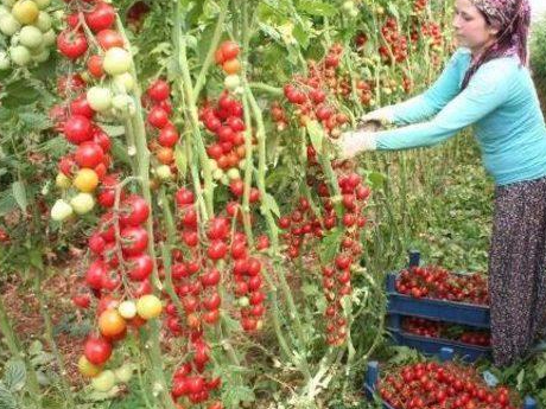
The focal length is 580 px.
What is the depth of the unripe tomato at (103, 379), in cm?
96.0
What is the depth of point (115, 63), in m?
0.846
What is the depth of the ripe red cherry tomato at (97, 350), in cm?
92.2
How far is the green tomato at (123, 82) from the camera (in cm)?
87.1
